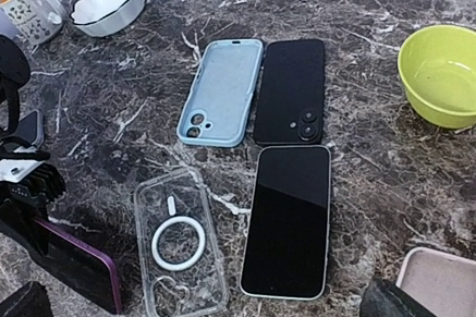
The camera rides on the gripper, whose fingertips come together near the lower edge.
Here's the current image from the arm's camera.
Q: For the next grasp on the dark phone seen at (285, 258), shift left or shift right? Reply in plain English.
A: The side of the gripper that the dark phone seen at (285, 258) is on is the right.
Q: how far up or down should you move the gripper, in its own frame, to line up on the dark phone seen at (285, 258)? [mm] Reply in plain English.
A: The up/down move of the end effector in its own frame that lines it up with the dark phone seen at (285, 258) is 144 mm down.
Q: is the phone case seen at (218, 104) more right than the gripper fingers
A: Yes
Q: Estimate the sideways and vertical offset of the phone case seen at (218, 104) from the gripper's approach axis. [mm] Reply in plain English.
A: To line the gripper up with the phone case seen at (218, 104) in its own frame, it should move 12 mm to the right and 81 mm down.
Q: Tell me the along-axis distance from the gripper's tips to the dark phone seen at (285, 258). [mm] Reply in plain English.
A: The axial distance from the jaws to the dark phone seen at (285, 258) is 151 mm.
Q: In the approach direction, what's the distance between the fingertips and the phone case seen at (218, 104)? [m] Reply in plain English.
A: In the gripper's forward direction, the gap from the tips to the phone case seen at (218, 104) measures 0.328 m.
